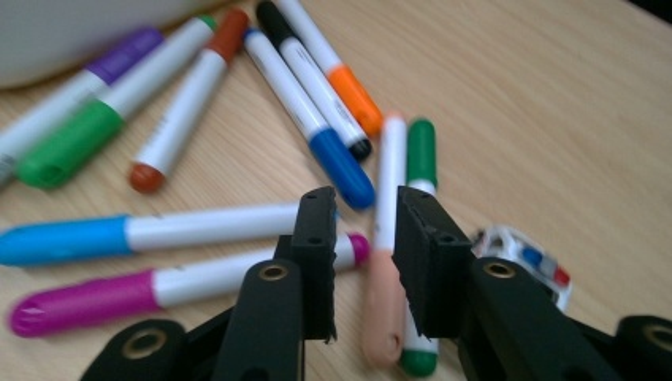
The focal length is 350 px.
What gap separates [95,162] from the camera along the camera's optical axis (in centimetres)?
16.6

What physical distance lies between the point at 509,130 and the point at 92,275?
248 millimetres

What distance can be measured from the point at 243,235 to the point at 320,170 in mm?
57

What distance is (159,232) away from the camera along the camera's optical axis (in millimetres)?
143

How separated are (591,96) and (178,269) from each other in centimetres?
31.4

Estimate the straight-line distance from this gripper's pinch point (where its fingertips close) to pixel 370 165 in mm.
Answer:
87

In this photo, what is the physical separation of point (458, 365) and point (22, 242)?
185 mm

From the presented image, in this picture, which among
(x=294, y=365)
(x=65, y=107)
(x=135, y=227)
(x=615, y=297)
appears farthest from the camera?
(x=615, y=297)

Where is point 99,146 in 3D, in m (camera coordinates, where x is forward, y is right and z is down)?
(0.164, -0.114, -0.021)

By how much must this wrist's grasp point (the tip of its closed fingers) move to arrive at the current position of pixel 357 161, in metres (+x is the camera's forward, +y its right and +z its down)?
(0.075, 0.003, -0.022)

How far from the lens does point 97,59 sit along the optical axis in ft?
0.621

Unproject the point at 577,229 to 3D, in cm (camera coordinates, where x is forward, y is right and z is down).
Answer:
(20.1, 14.3, 2.3)

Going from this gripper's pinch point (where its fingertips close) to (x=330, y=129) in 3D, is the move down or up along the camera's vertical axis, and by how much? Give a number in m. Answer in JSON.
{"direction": "up", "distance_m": 0.039}

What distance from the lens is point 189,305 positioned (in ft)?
0.473

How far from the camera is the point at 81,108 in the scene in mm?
166

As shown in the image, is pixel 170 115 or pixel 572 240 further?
pixel 572 240

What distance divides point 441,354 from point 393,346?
0.032 metres

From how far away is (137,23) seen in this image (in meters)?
0.190

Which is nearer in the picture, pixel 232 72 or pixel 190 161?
pixel 190 161

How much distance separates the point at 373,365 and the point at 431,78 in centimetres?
19.0

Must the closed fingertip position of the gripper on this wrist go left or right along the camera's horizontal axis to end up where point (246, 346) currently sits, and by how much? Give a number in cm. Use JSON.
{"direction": "left", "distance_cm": 2.2}

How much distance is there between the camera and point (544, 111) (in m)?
0.249

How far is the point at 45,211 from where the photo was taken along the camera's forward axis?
15.1cm

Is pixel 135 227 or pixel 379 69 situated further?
pixel 379 69

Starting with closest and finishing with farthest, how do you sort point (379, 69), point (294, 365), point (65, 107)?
point (294, 365) → point (65, 107) → point (379, 69)

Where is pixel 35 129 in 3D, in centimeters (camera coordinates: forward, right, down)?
(15.5, -13.6, -2.8)

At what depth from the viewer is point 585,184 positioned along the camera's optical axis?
0.220 meters
